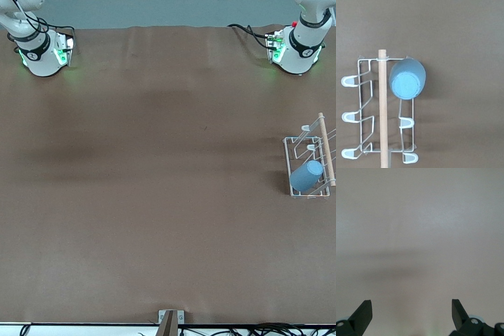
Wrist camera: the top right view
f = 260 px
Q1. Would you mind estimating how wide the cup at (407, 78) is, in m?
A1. 0.070 m.

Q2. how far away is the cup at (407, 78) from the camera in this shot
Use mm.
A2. 464 mm.

